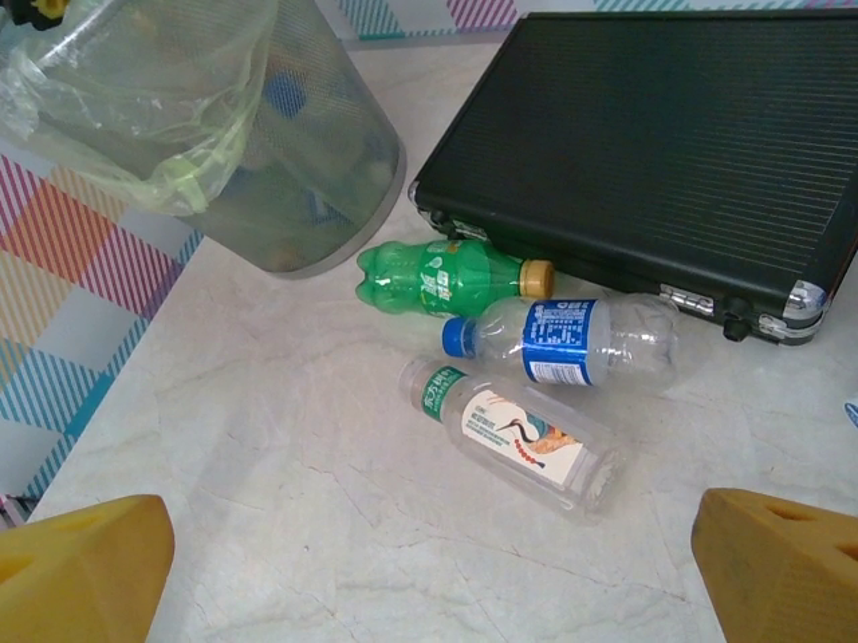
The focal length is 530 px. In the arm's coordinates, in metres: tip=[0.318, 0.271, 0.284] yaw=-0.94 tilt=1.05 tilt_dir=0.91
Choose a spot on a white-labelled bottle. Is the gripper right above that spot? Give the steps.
White-labelled bottle: pixel (518, 432)
Going straight down, the gripper lands at: (632, 594)
Offset right in the image ≈ -0.041 m
Offset up in the image ≈ 0.084 m
Image right, in the arm's axes = (cos(yaw), sin(yaw)) = (cos(-0.94), sin(-0.94)) = (0.590, -0.808)
Image up, in the arm's axes = (-sin(yaw), cos(yaw)) = (0.808, 0.590)
Move = offset right * image right + offset up * image up = -0.041 * (0.590, -0.808) + 0.084 * (0.808, 0.590) = (0.044, 0.083) m
New position = tip + move = (0.318, 0.271) + (0.044, 0.083) = (0.362, 0.354) m
Length of the move = sqrt(0.044^2 + 0.083^2) = 0.094 m
Lined up (within 0.02 m)? 0.094 >= 0.02, so no
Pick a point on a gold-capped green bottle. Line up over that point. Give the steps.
Gold-capped green bottle: pixel (437, 279)
Going straight down, the gripper lands at: (632, 594)
Offset right in the image ≈ -0.090 m
Offset up in the image ≈ 0.209 m
Image right, in the arm's axes = (cos(yaw), sin(yaw)) = (cos(-0.94), sin(-0.94)) = (0.590, -0.808)
Image up, in the arm's axes = (-sin(yaw), cos(yaw)) = (0.808, 0.590)
Move = offset right * image right + offset up * image up = -0.090 * (0.590, -0.808) + 0.209 * (0.808, 0.590) = (0.116, 0.196) m
New position = tip + move = (0.318, 0.271) + (0.116, 0.196) = (0.434, 0.467) m
Length of the move = sqrt(0.116^2 + 0.196^2) = 0.228 m
Lined up already (within 0.02 m)? 0.228 >= 0.02, so no
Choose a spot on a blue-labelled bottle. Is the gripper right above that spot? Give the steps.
Blue-labelled bottle: pixel (570, 338)
Going straight down, the gripper lands at: (632, 594)
Offset right in the image ≈ -0.002 m
Offset up in the image ≈ 0.139 m
Image right, in the arm's axes = (cos(yaw), sin(yaw)) = (cos(-0.94), sin(-0.94)) = (0.590, -0.808)
Image up, in the arm's axes = (-sin(yaw), cos(yaw)) = (0.808, 0.590)
Move = offset right * image right + offset up * image up = -0.002 * (0.590, -0.808) + 0.139 * (0.808, 0.590) = (0.111, 0.084) m
New position = tip + move = (0.318, 0.271) + (0.111, 0.084) = (0.429, 0.355) m
Length of the move = sqrt(0.111^2 + 0.084^2) = 0.139 m
Lined up (within 0.02 m)? 0.139 >= 0.02, so no
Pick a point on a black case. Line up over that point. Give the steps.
Black case: pixel (644, 134)
Going straight down, the gripper lands at: (632, 594)
Offset right in the image ≈ 0.070 m
Offset up in the image ≈ 0.270 m
Image right, in the arm's axes = (cos(yaw), sin(yaw)) = (cos(-0.94), sin(-0.94)) = (0.590, -0.808)
Image up, in the arm's axes = (-sin(yaw), cos(yaw)) = (0.808, 0.590)
Move = offset right * image right + offset up * image up = 0.070 * (0.590, -0.808) + 0.270 * (0.808, 0.590) = (0.259, 0.103) m
New position = tip + move = (0.318, 0.271) + (0.259, 0.103) = (0.577, 0.374) m
Length of the move = sqrt(0.259^2 + 0.103^2) = 0.279 m
Lined up already (within 0.02 m)? 0.279 >= 0.02, so no
